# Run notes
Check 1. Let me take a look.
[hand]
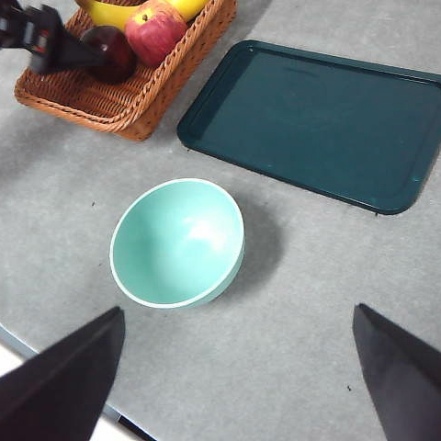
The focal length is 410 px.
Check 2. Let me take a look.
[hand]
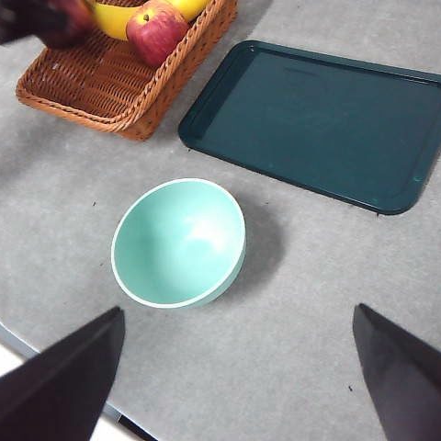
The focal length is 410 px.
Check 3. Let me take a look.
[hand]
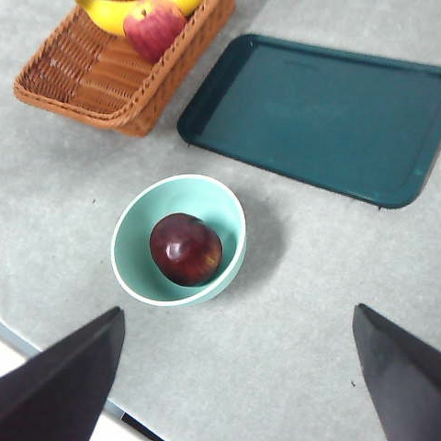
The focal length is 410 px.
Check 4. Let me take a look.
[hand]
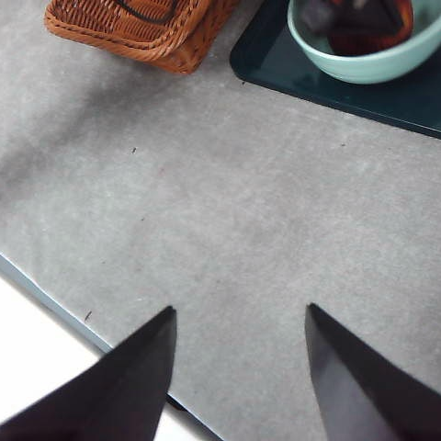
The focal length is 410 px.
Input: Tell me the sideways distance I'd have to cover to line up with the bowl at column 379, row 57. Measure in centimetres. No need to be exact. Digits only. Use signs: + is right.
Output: +9
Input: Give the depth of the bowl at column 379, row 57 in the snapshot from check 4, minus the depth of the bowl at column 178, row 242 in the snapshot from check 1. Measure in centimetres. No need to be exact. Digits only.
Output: -14
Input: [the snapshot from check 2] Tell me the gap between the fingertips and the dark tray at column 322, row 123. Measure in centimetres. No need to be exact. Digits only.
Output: 34
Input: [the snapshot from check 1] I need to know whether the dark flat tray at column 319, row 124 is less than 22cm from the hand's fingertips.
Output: no
